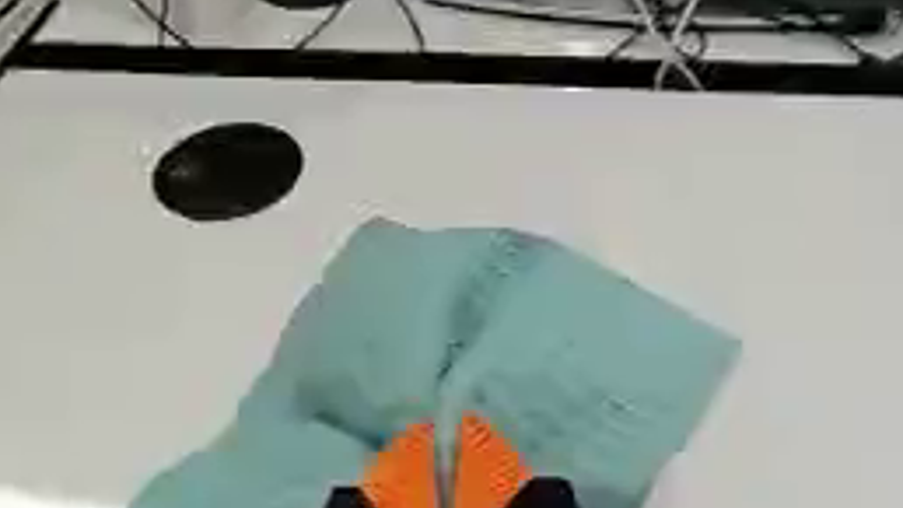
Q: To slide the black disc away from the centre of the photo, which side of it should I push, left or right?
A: right
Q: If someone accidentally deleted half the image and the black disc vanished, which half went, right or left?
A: left
